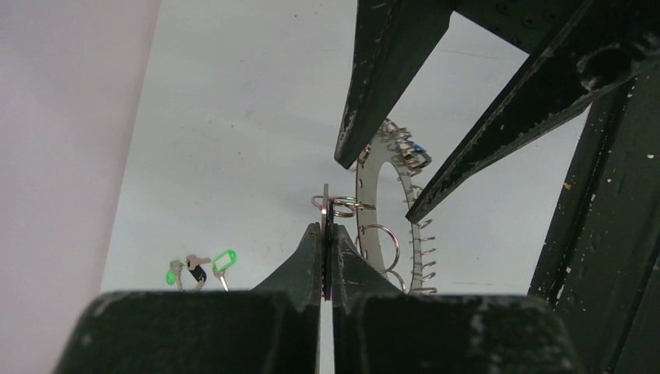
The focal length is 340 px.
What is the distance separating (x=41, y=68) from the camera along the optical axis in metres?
0.508

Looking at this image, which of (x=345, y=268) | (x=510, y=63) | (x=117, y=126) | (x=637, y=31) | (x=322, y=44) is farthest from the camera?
(x=117, y=126)

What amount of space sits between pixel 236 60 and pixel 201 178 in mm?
202

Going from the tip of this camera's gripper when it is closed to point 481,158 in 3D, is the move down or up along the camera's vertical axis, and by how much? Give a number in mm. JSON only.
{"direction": "up", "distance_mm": 28}

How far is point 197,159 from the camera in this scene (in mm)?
569

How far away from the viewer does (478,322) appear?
0.033 metres

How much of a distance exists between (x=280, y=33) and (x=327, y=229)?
456 mm

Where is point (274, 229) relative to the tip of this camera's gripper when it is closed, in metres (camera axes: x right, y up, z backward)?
(-0.084, -0.043, -0.347)

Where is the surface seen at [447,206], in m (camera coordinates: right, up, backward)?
(0.135, -0.023, -0.392)

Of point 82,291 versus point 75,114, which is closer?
point 75,114

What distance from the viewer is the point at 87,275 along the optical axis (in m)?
0.655

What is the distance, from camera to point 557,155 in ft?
1.139

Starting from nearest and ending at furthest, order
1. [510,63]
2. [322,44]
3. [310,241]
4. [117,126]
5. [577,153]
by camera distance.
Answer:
[310,241] → [577,153] → [510,63] → [322,44] → [117,126]

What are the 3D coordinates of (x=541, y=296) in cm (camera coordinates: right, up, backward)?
(21.9, -11.4, -34.8)

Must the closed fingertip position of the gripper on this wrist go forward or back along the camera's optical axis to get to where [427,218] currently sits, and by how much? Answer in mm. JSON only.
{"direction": "forward", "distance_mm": 253}

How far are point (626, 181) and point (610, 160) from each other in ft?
0.076

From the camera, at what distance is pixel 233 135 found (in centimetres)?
53.6

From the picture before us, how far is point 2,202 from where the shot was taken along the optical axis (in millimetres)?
511

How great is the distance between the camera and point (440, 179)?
4.47 inches

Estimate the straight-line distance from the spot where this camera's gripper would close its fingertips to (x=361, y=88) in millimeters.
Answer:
64

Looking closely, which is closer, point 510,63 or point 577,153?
point 577,153

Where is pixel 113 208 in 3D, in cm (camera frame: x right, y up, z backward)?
(-43.7, -4.2, -66.2)

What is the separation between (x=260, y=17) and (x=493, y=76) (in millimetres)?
357

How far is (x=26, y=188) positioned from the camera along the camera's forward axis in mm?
532

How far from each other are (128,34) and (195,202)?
0.330 meters

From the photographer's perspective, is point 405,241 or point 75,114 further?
point 75,114

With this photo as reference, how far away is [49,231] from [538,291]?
2.442 feet
